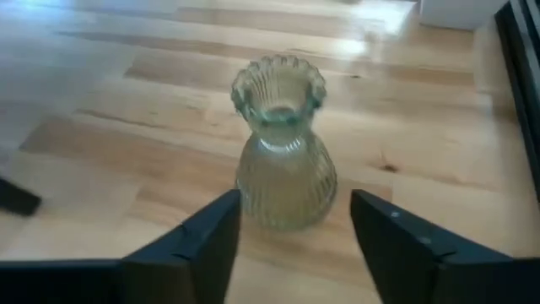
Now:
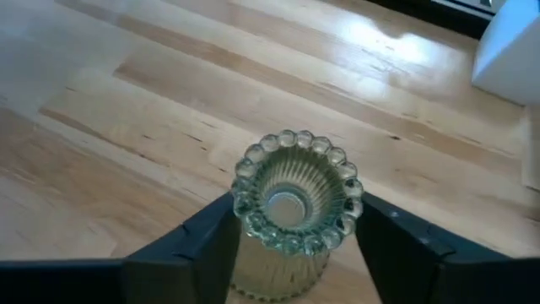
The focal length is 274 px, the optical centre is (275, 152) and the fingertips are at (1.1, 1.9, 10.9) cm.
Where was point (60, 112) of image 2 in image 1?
[88, 109]
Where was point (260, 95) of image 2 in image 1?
[239, 67]
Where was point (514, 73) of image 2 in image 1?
[449, 3]
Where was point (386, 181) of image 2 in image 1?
[352, 109]
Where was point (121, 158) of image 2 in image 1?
[136, 130]
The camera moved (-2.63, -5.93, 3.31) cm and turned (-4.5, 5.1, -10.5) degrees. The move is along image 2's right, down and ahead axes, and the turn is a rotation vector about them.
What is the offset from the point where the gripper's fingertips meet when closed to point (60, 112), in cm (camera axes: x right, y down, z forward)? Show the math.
Match in image 1: (88, 109)
Lens distortion: small
Without the rotation = (88, 109) rotated by (4.5, -5.1, 10.5) degrees = (60, 44)
Disparity in y = 44 - 112 = -68 px
Pixels from centre = 44 - 152 = -108 px
Depth = (focal length · move down - pixels from centre · move ahead) / disparity = (274 · (-5.93) - (-108) · 3.31) / (-68) = (-1624.82 - (-357.48)) / (-68) = -1267.34 / (-68) = 18.6 cm
Right of the camera ≈ -14.8 cm
Down from the camera ≈ -2.7 cm
Offset = (right, down, depth) - fingertips = (-14.8, -2.7, 18.6) - (1.1, 1.9, 10.9) = (-15.9, -4.6, 7.7) cm
Is that point where the fingertips would close? no
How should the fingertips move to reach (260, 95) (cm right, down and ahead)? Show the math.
Match in image 1: (239, 67)
Lens distortion: small
Without the rotation = (239, 67) rotated by (4.5, -5.1, 10.5) degrees = (231, 34)
Disparity in y = 34 - 95 = -61 px
Pixels from centre = 34 - 152 = -118 px
Depth = (focal length · move down - pixels from centre · move ahead) / disparity = (274 · (-5.93) - (-118) · 3.31) / (-61) = (-1624.82 - (-390.58)) / (-61) = -1234.24 / (-61) = 20.2 cm
Right of the camera = (x - centre x) · depth / focal length = (260 - 275) · 20.2 / 274 = -1.1 cm
Down from the camera = (y - centre y) · depth / focal length = (95 - 152) · 20.2 / 274 = -4.2 cm
Offset = (right, down, depth) - fingertips = (-1.1, -4.2, 20.2) - (1.1, 1.9, 10.9) = (-2.2, -6.1, 9.3) cm
Is that point where the fingertips would close? no
